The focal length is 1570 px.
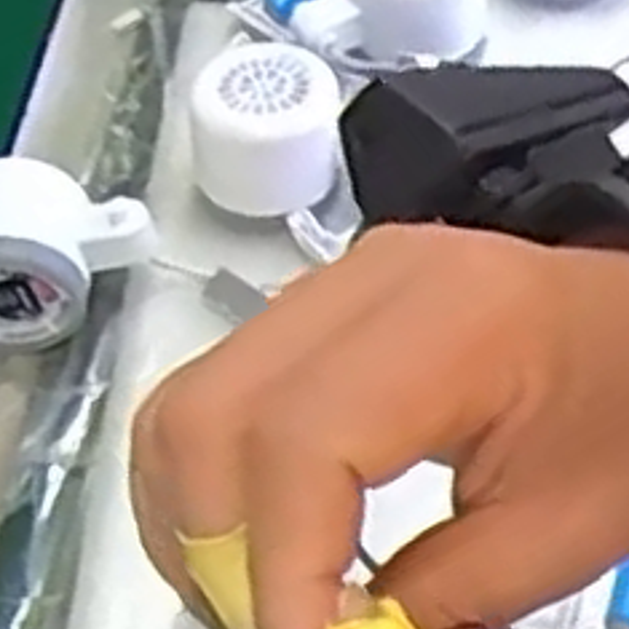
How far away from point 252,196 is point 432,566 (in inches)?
13.87

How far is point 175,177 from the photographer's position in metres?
0.646

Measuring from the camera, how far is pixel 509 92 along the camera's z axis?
34.4cm

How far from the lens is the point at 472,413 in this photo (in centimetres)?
24.5

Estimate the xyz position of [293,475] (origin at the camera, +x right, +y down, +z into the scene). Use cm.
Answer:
(-0.3, 2.4, 23.7)

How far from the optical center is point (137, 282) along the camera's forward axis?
1.987ft

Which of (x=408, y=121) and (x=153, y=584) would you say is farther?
(x=153, y=584)

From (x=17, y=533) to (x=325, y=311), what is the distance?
0.324m

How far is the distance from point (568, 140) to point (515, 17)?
0.384 metres

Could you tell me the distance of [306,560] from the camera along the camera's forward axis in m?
0.238

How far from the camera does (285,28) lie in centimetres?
68.0

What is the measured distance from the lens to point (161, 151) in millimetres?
652

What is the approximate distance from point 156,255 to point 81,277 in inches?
1.16

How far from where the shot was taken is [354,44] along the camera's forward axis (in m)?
0.655

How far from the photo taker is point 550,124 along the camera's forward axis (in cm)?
33.3

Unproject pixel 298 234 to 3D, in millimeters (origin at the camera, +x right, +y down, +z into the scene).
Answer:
(-6, -31, 611)

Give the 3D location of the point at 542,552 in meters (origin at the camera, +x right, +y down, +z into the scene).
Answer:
(0.038, 0.040, 0.265)

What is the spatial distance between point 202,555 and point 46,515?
0.317 metres

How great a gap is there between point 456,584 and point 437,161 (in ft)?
0.314
